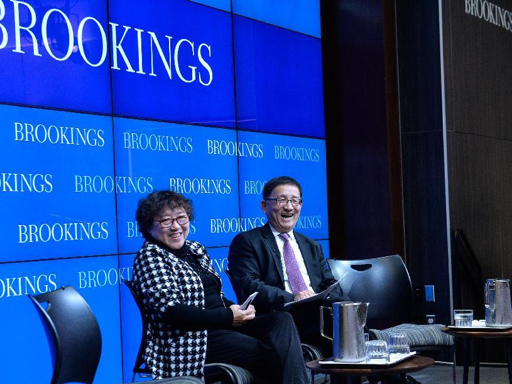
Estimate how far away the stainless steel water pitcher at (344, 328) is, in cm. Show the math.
Edges: (345, 301), (345, 362)
Real size: about 21.1 cm
Size in pixels = 362 - 301 = 61 px
Focal length: about 780 px
Depth = focal length * real size / size in pixels = 780 * 21.1 / 61 = 269.8 cm
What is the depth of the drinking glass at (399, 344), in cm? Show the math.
Edges: (388, 343), (409, 343)
Real size: about 7.6 cm
Size in pixels = 409 - 388 = 21 px
Depth = focal length * real size / size in pixels = 780 * 7.6 / 21 = 282.3 cm
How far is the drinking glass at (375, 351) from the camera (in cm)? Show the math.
Edges: (377, 340), (377, 363)
Real size: about 8.3 cm
Size in pixels = 363 - 340 = 23 px
Depth = focal length * real size / size in pixels = 780 * 8.3 / 23 = 281.5 cm
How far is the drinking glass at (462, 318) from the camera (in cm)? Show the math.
Edges: (453, 318), (473, 318)
Real size: about 9.5 cm
Size in pixels = 473 - 453 = 20 px
Depth = focal length * real size / size in pixels = 780 * 9.5 / 20 = 370.5 cm
